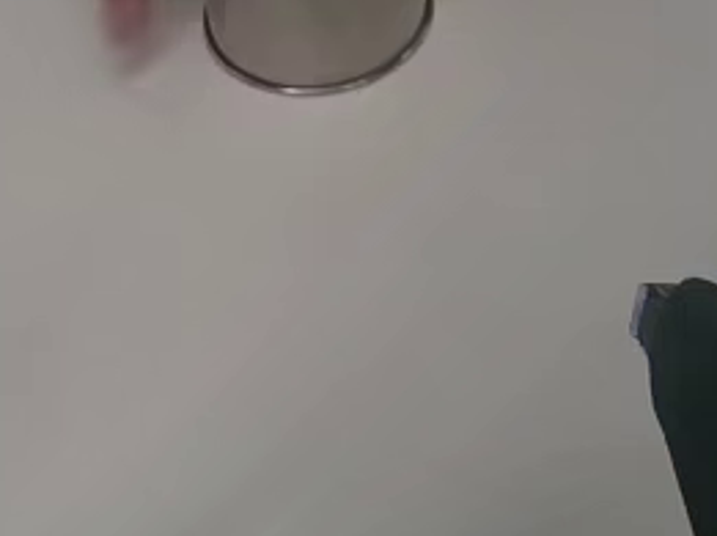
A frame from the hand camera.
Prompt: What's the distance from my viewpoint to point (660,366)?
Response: about 4.0 in

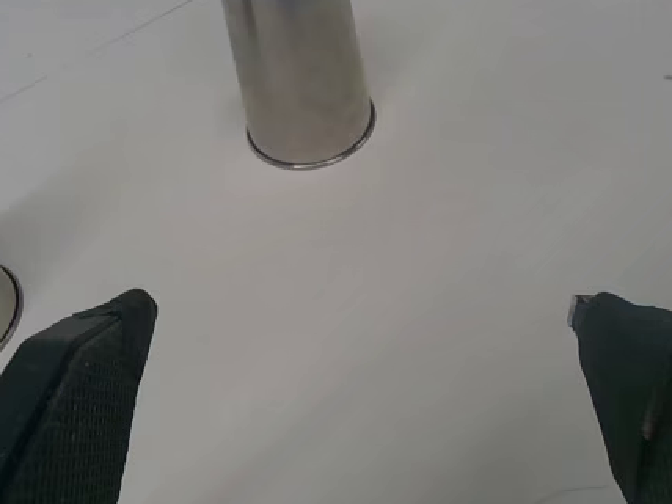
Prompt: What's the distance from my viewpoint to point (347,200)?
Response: about 10.0 in

